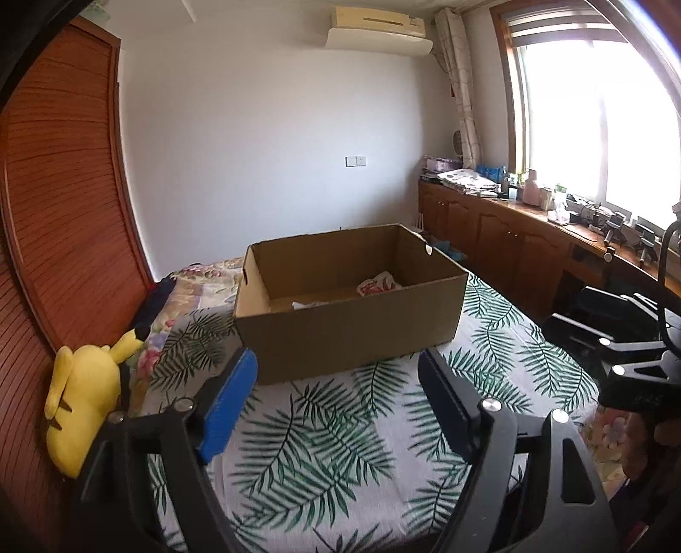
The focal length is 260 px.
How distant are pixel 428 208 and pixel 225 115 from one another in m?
1.868

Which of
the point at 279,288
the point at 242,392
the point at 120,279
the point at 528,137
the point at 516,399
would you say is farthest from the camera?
the point at 528,137

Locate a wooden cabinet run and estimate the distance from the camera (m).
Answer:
[511, 238], 1.295 m

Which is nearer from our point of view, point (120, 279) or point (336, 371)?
point (336, 371)

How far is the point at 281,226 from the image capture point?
213.1 centimetres

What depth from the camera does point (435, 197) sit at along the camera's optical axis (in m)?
1.995

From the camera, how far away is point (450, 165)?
189.0cm

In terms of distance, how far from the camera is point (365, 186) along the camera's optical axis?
2.131 meters

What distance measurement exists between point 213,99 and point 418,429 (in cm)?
226.1

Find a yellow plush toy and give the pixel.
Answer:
(83, 404)

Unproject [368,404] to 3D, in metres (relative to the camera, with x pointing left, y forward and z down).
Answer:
(-0.037, 0.300, 0.153)

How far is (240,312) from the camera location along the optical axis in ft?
0.982

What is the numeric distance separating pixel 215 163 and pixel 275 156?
0.490m

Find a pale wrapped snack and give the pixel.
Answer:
[309, 303]

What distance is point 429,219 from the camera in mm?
2171

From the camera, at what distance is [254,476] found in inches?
8.46

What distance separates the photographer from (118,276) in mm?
809

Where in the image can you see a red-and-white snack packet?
(377,286)

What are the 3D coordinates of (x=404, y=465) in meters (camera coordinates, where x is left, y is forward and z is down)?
(-0.071, 0.222, 0.194)

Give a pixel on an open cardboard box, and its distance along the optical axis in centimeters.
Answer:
(349, 328), 31.2 centimeters

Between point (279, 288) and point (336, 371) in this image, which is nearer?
point (336, 371)

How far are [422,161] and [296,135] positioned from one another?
1.132 meters
